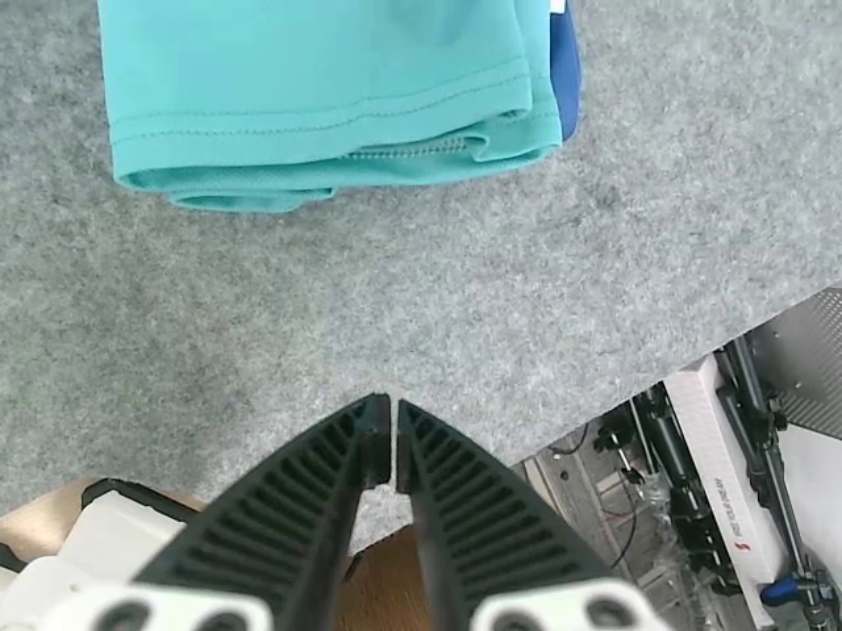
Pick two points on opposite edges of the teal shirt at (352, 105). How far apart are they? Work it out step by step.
Physical span ≈ 14.6 cm
Endpoints: (108, 105), (555, 105)
Span in pixels = 555 - 108 = 447 px
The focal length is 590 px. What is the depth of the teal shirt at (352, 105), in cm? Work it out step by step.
Distance = focal length · physical span / span in pixels = 590 · 14.6 / 447 = 19.3 cm
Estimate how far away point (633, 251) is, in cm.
30.4
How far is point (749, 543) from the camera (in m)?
1.122
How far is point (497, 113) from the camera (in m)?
0.191
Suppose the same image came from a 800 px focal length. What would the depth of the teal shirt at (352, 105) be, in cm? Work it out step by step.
Distance = focal length · physical span / span in pixels = 800 · 14.6 / 447 = 26.1 cm
